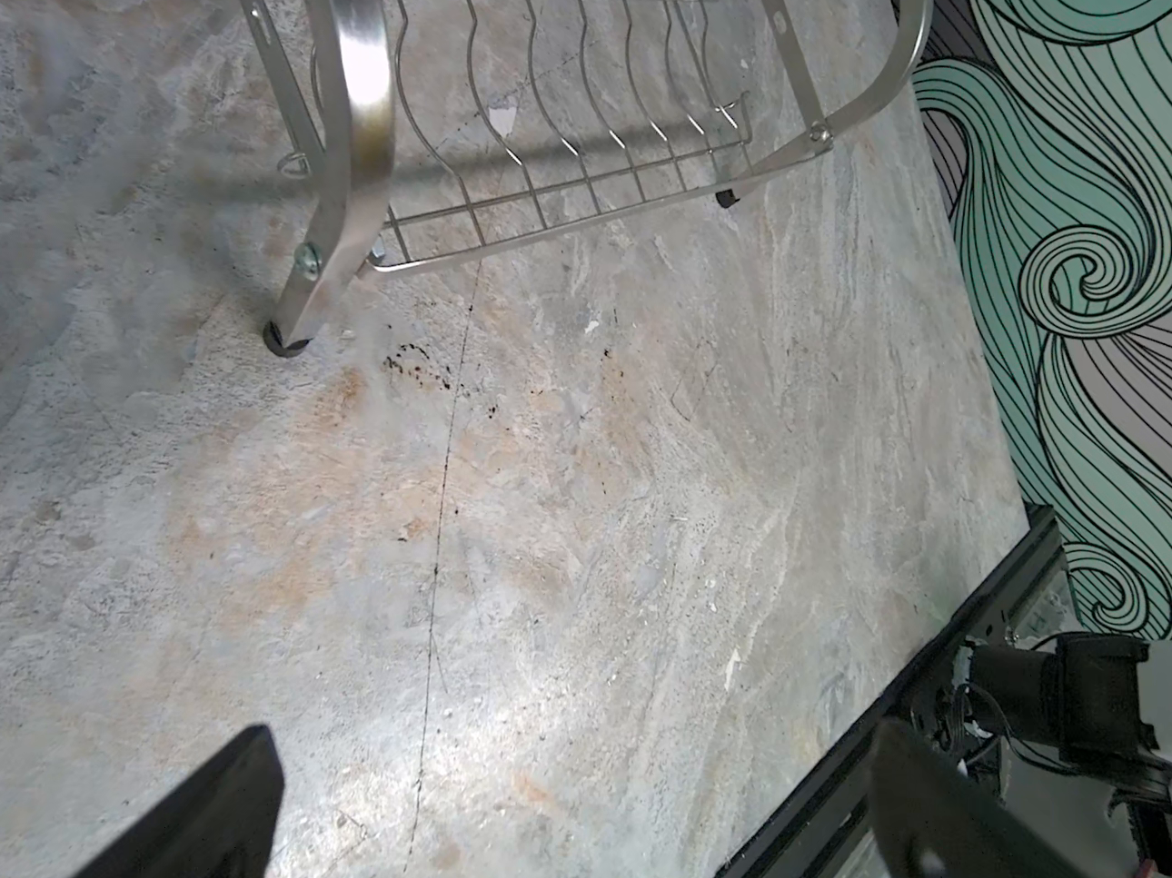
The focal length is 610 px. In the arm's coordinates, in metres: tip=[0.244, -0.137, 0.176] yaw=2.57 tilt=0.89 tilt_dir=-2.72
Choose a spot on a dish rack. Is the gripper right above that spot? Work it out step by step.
Dish rack: at (499, 18)
Going straight down, the gripper lands at: (313, 639)
Offset right in the image ≈ 0.066 m
Offset up in the image ≈ 0.295 m
Image right, in the arm's axes = (cos(yaw), sin(yaw)) = (cos(2.57), sin(2.57)) = (-0.841, 0.541)
Image up, in the arm's axes = (-sin(yaw), cos(yaw)) = (-0.541, -0.841)
Move = offset right · image right + offset up · image up = 0.066 · (-0.841, 0.541) + 0.295 · (-0.541, -0.841) = (-0.215, -0.212) m
Target = tip + move = (0.244, -0.137) + (-0.215, -0.212) = (0.029, -0.349) m
Length of the move = √((-0.215)² + (-0.212)²) = 0.302 m
Lined up (within 0.02 m)? 0.302 ≥ 0.02, so no
